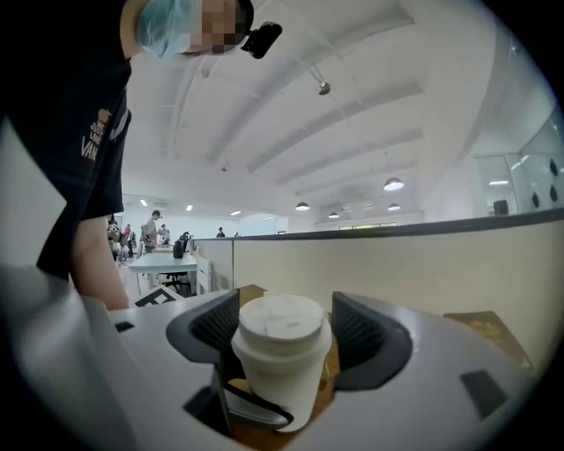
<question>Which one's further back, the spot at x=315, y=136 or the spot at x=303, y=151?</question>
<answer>spot at x=303, y=151</answer>
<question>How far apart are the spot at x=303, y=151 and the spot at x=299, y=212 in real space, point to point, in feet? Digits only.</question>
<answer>10.5</answer>
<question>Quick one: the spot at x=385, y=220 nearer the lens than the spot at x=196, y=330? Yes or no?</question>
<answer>No</answer>
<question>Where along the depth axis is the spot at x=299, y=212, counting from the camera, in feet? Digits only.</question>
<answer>20.9</answer>
